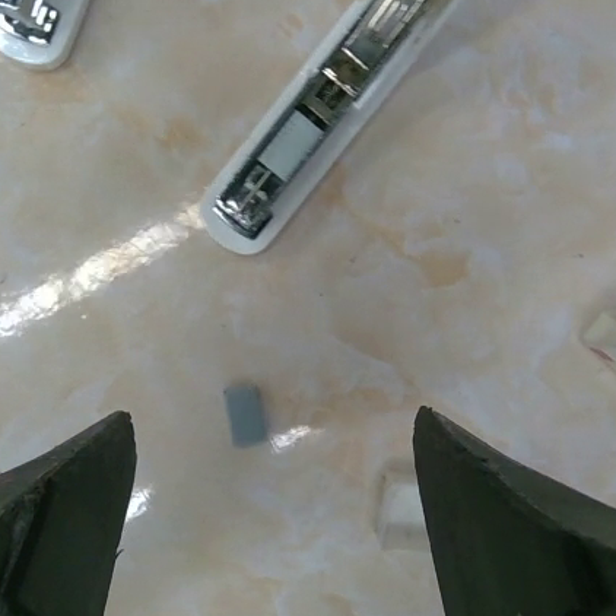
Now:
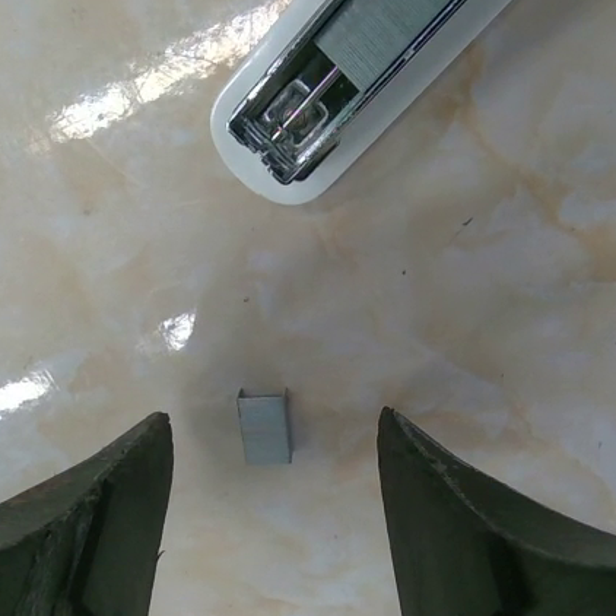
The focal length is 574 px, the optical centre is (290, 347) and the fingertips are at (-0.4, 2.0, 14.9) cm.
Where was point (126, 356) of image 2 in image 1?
[142, 378]
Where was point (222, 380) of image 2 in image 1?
[211, 385]
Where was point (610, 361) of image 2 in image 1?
[455, 337]
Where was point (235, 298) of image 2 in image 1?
[216, 325]
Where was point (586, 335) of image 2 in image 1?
[436, 322]
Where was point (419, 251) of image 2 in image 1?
[328, 281]
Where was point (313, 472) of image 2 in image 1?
[281, 449]
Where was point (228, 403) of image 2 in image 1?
[216, 401]
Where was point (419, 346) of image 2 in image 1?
[339, 344]
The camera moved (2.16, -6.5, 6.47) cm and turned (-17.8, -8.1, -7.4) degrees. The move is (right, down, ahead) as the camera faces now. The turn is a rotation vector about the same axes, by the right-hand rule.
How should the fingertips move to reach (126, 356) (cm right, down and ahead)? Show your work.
Match in image 1: (142, 378)
Lens distortion: small
Without the rotation = (142, 378) rotated by (17.8, 8.1, 7.4) degrees = (232, 183)
Disparity in y = 183 - 356 = -173 px
Pixels from centre = 183 - 347 = -164 px
Depth = (focal length · move down - pixels from centre · move ahead) / disparity = (574 · (-6.5) - (-164) · 6.47) / (-173) = (-3731 - (-1061.08)) / (-173) = -2669.92 / (-173) = 15.4 cm
Right of the camera = (x - centre x) · depth / focal length = (126 - 290) · 15.4 / 574 = -4.4 cm
Down from the camera = (y - centre y) · depth / focal length = (356 - 347) · 15.4 / 574 = 0.2 cm
Offset = (right, down, depth) - fingertips = (-4.4, 0.2, 15.4) - (-0.4, 2.0, 14.9) = (-4.0, -1.8, 0.5) cm
Between the fingers? no
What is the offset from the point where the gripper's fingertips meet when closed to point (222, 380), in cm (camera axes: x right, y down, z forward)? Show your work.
Match in image 1: (211, 385)
Lens distortion: small
Without the rotation = (211, 385) rotated by (17.8, 8.1, 7.4) degrees = (299, 199)
Disparity in y = 199 - 380 = -181 px
Pixels from centre = 199 - 347 = -148 px
Depth = (focal length · move down - pixels from centre · move ahead) / disparity = (574 · (-6.5) - (-148) · 6.47) / (-181) = (-3731 - (-957.56)) / (-181) = -2773.44 / (-181) = 15.3 cm
Right of the camera = (x - centre x) · depth / focal length = (222 - 290) · 15.3 / 574 = -1.8 cm
Down from the camera = (y - centre y) · depth / focal length = (380 - 347) · 15.3 / 574 = 0.9 cm
Offset = (right, down, depth) - fingertips = (-1.8, 0.9, 15.3) - (-0.4, 2.0, 14.9) = (-1.4, -1.1, 0.4) cm
Between the fingers? maybe
